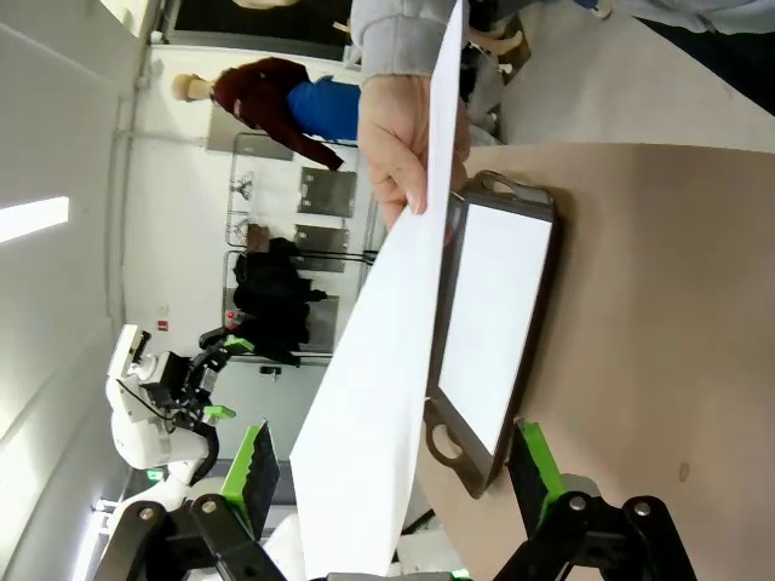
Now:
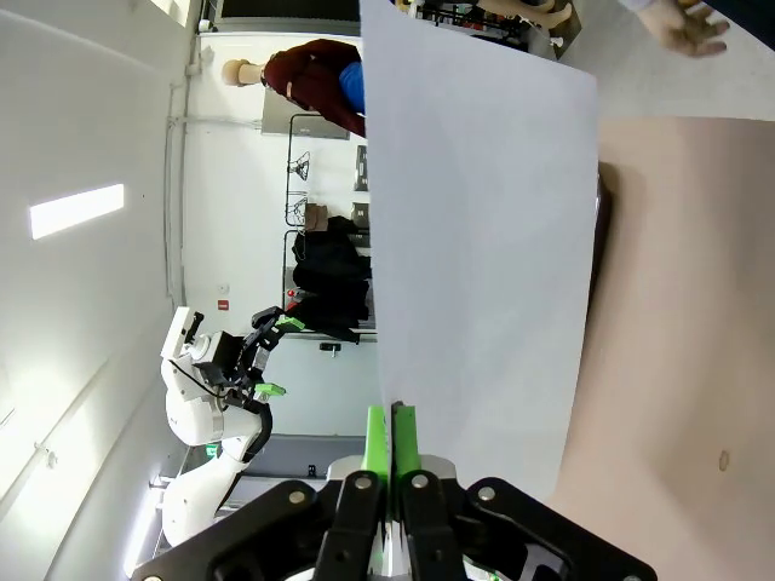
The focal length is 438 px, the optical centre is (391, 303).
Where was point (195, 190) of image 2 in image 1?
[138, 207]
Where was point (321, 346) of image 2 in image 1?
[261, 370]
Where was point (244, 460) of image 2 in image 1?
[190, 484]
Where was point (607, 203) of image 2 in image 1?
[559, 229]
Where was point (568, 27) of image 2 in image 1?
[518, 54]
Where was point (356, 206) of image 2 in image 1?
[298, 228]
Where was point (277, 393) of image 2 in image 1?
[227, 416]
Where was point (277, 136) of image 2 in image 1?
[222, 154]
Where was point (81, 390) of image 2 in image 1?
[23, 409]
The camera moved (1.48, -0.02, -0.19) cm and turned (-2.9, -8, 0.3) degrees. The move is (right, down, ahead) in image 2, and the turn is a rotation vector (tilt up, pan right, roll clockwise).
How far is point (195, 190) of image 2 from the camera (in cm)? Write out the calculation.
Same point in image 1: (138, 207)
Lens distortion: too large to triangulate
Depth by eye ~ 379.5 cm
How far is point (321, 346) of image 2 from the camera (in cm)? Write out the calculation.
Same point in image 1: (261, 370)
Lens distortion: small
Corrected for the turn = (261, 370) rotated by (2.9, 8, -0.3) degrees = (326, 346)
Parallax in x = 326 - 321 = 5 px, too small to triangulate
Depth by eye ~ 445.8 cm
